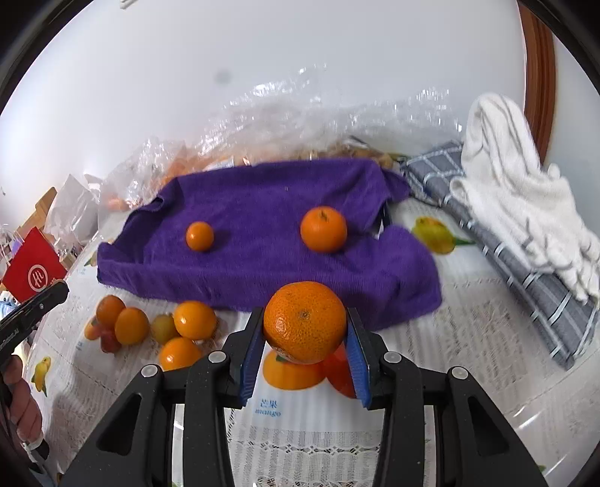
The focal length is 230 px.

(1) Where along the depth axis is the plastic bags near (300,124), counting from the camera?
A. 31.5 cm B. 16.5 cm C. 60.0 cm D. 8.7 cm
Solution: A
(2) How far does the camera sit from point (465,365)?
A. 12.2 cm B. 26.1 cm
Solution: A
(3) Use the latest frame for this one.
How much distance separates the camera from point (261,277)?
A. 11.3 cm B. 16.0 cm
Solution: B
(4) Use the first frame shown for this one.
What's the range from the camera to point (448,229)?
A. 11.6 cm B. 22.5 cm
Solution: B
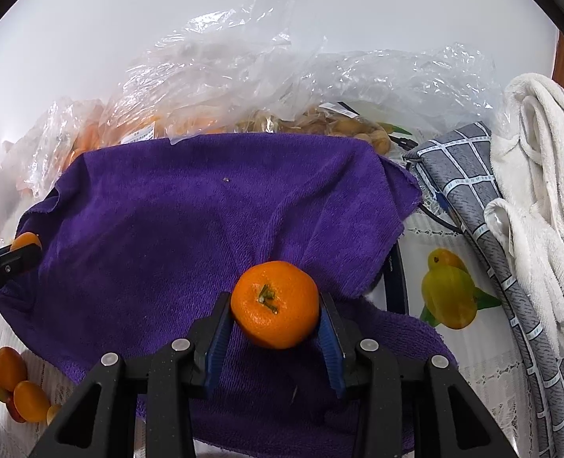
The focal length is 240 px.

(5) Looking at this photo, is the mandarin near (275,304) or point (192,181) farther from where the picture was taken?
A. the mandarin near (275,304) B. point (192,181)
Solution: B
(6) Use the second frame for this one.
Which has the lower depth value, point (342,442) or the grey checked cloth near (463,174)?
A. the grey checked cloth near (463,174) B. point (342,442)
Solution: B
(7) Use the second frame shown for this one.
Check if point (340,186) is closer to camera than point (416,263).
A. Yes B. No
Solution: B
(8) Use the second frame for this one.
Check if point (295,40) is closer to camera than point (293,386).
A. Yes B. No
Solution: B
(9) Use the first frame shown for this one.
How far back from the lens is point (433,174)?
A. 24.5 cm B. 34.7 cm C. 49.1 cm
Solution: A
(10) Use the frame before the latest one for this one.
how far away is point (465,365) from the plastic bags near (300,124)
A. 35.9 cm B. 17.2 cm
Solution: A
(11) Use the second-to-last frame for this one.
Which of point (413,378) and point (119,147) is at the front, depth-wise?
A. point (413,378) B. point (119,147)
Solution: A
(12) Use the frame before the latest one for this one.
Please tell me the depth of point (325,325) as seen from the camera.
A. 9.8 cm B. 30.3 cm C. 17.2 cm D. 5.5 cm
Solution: A
